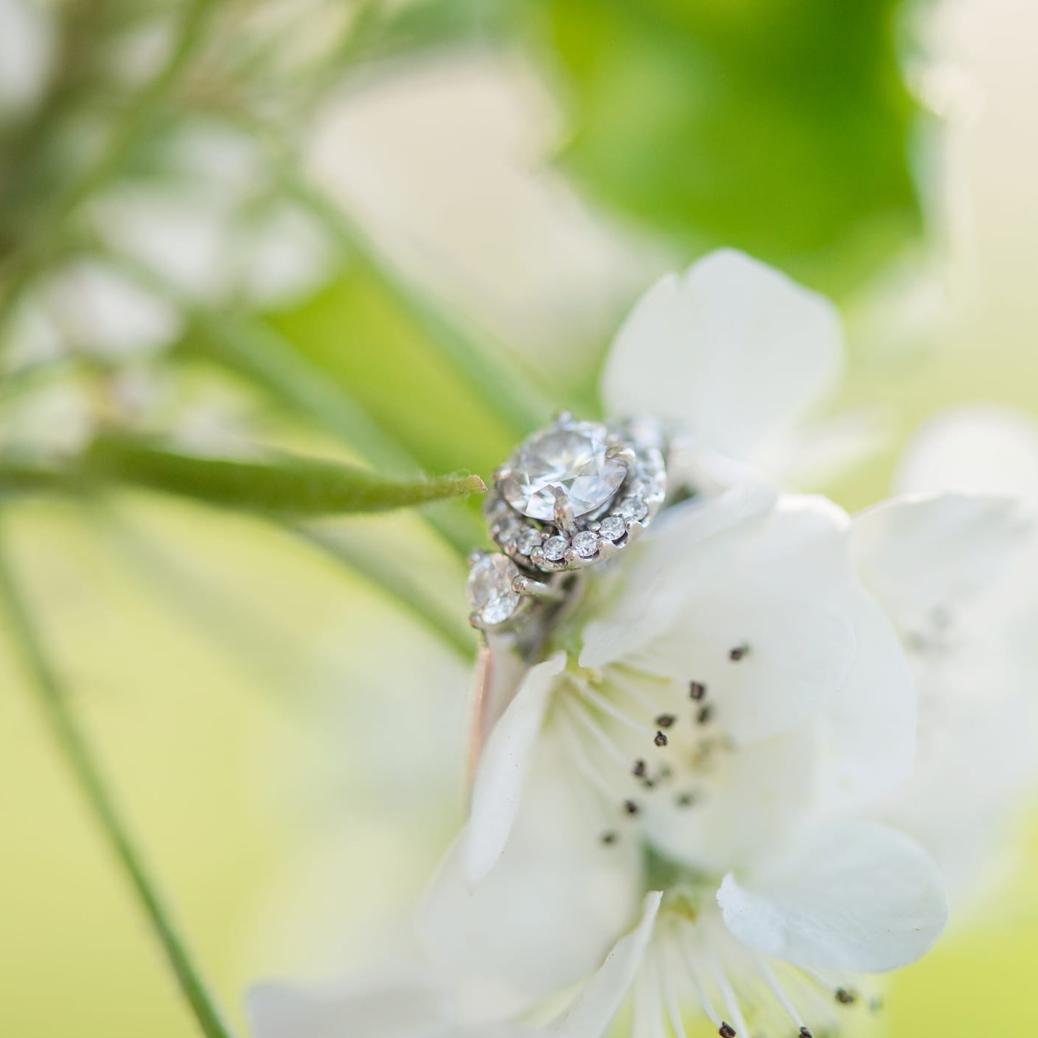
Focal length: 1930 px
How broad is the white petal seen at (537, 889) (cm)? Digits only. 1.2
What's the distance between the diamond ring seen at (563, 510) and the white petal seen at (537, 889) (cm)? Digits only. 2.1
